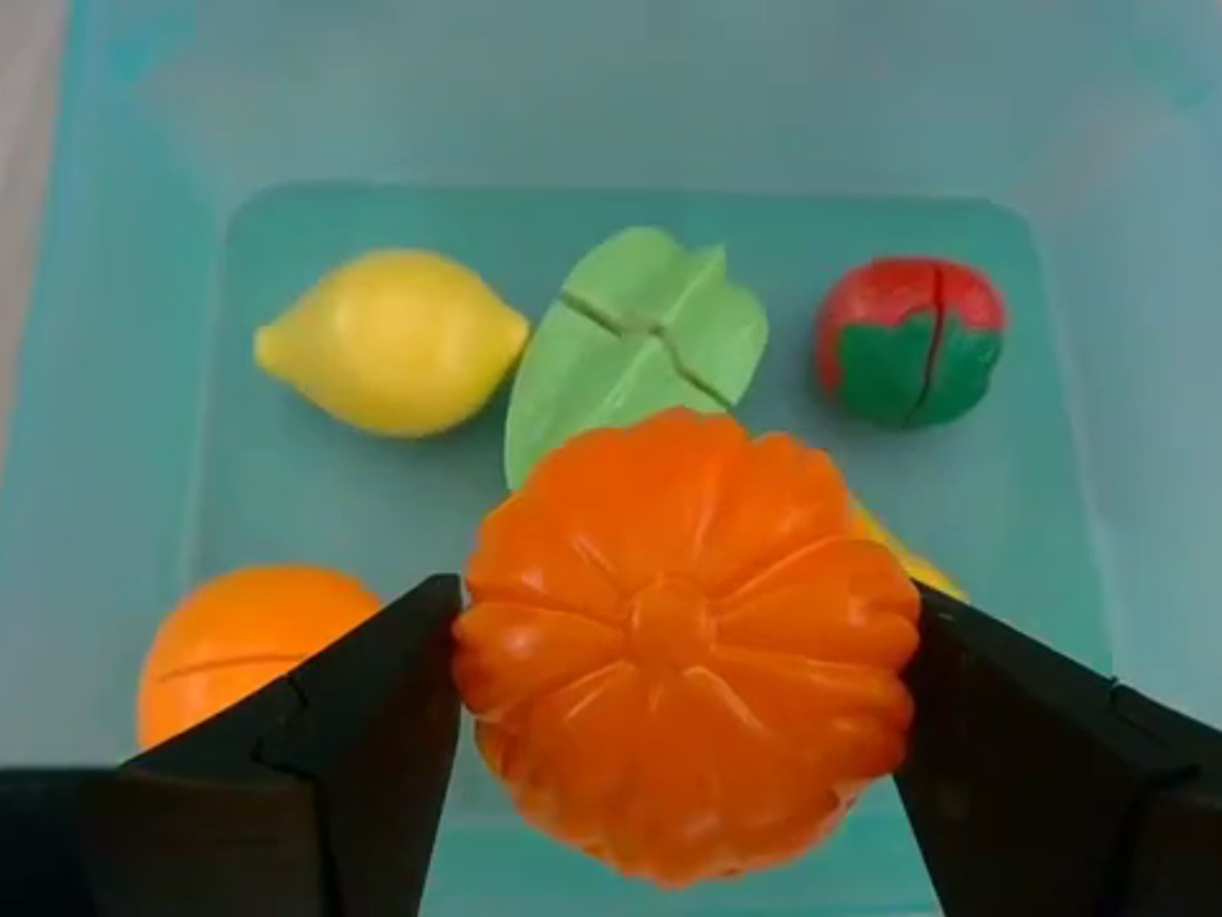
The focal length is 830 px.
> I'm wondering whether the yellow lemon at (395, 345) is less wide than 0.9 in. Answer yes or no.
no
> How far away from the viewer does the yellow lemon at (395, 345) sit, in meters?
approximately 0.178 m
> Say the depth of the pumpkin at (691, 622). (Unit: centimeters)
approximately 7.2 cm
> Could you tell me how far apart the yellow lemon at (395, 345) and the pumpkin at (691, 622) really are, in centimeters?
approximately 12.3 cm
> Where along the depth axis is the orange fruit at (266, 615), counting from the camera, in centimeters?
approximately 15.2 cm
